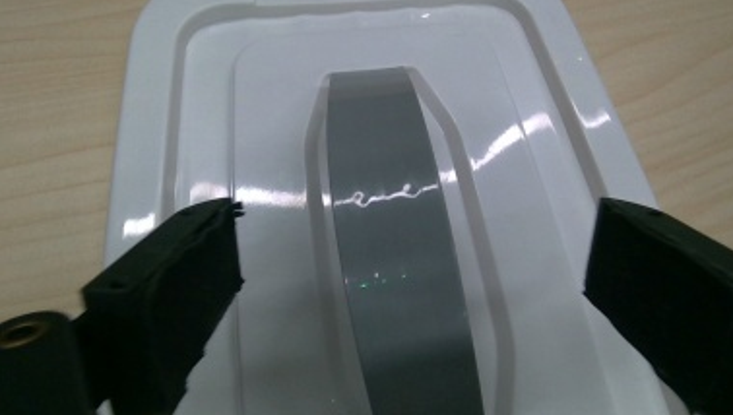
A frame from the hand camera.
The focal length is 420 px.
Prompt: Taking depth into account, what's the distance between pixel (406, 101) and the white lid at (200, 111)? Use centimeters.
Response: 8.3

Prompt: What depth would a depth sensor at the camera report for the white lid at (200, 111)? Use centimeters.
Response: 15.3

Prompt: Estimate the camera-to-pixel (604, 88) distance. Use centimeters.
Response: 15.7

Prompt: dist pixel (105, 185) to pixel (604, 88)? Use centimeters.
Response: 18.3

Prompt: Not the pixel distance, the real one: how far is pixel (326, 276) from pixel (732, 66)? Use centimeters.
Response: 19.1

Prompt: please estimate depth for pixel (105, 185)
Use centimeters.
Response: 14.3

